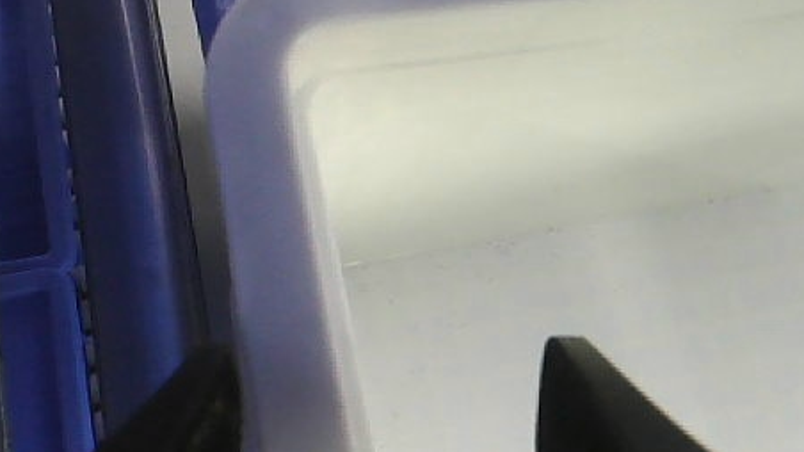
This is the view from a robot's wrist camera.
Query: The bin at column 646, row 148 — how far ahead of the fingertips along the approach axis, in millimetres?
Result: Around 147 mm to go.
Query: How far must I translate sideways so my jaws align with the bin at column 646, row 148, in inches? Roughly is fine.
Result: Roughly 3 in to the right.
